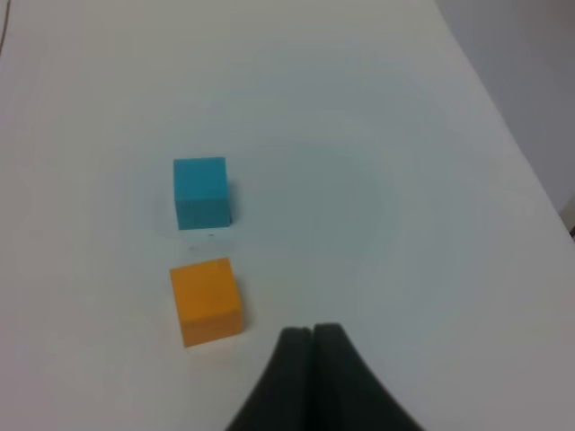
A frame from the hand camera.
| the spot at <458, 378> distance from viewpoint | 380 millimeters |
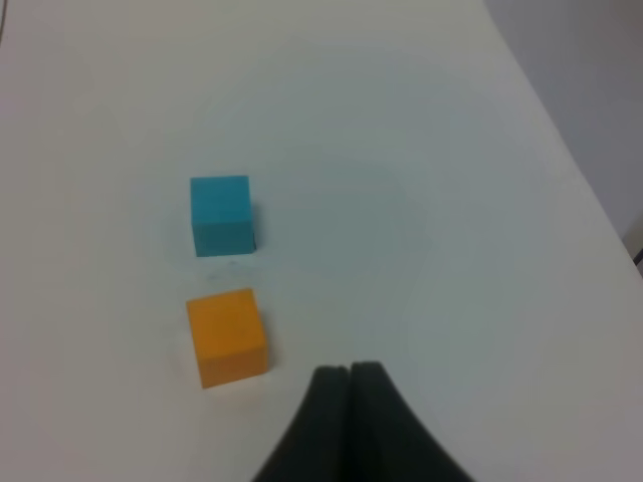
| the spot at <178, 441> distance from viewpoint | 357 millimeters |
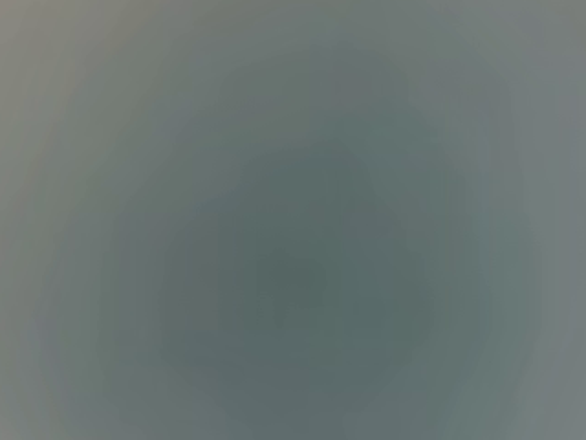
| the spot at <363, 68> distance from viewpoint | 374 millimeters |
